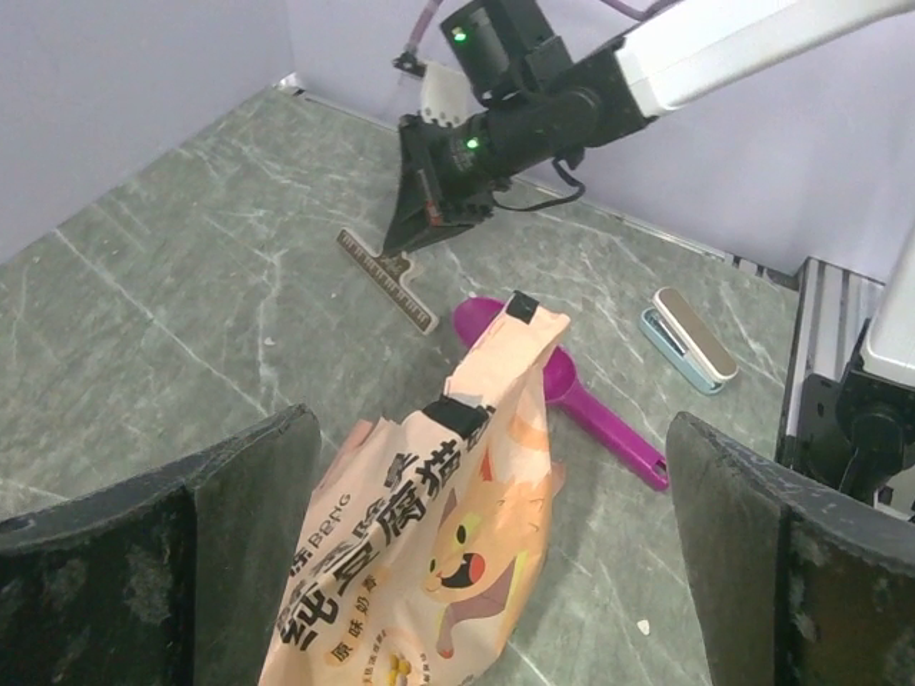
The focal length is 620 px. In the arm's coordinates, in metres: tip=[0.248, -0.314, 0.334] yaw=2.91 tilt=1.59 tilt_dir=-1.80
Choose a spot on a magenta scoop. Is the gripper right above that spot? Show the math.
Magenta scoop: pixel (478, 310)
Spot straight below the gripper: (441, 659)
Error right in the picture ≈ 0.009 m
Error up in the picture ≈ 0.287 m
Picture right, in the arm's axes = (cos(yaw), sin(yaw)) = (cos(2.91), sin(2.91)) = (-0.973, 0.230)
Picture up, in the arm's axes = (-sin(yaw), cos(yaw)) = (-0.230, -0.973)
Move = error right × picture right + error up × picture up = 0.009 × (-0.973, 0.230) + 0.287 × (-0.230, -0.973) = (-0.075, -0.277) m
New position = tip + move = (0.248, -0.314) + (-0.075, -0.277) = (0.173, -0.591) m
Length of the move = √((-0.075)² + (-0.277)²) = 0.287 m
Lined up (within 0.02 m)? 0.287 ≥ 0.02, so no
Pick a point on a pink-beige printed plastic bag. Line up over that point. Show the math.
Pink-beige printed plastic bag: pixel (422, 539)
Spot straight below the gripper: (441, 659)
Error right in the picture ≈ -0.017 m
Error up in the picture ≈ 0.049 m
Picture right, in the arm's axes = (cos(yaw), sin(yaw)) = (cos(2.91), sin(2.91)) = (-0.973, 0.230)
Picture up, in the arm's axes = (-sin(yaw), cos(yaw)) = (-0.230, -0.973)
Move = error right × picture right + error up × picture up = -0.017 × (-0.973, 0.230) + 0.049 × (-0.230, -0.973) = (0.005, -0.052) m
New position = tip + move = (0.248, -0.314) + (0.005, -0.052) = (0.253, -0.366) m
Length of the move = √(0.005² + (-0.052)²) = 0.052 m
Lined up before moving (within 0.02 m)? 0.052 ≥ 0.02, so no
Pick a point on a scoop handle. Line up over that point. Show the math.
Scoop handle: pixel (582, 406)
Spot straight below the gripper: (441, 659)
Error right in the picture ≈ 0.102 m
Error up in the picture ≈ 0.210 m
Picture right, in the arm's axes = (cos(yaw), sin(yaw)) = (cos(2.91), sin(2.91)) = (-0.973, 0.230)
Picture up, in the arm's axes = (-sin(yaw), cos(yaw)) = (-0.230, -0.973)
Move = error right × picture right + error up × picture up = 0.102 × (-0.973, 0.230) + 0.210 × (-0.230, -0.973) = (-0.148, -0.181) m
New position = tip + move = (0.248, -0.314) + (-0.148, -0.181) = (0.100, -0.495) m
Length of the move = √((-0.148)² + (-0.181)²) = 0.234 m
Lined up before moving (within 0.02 m)? 0.234 ≥ 0.02, so no
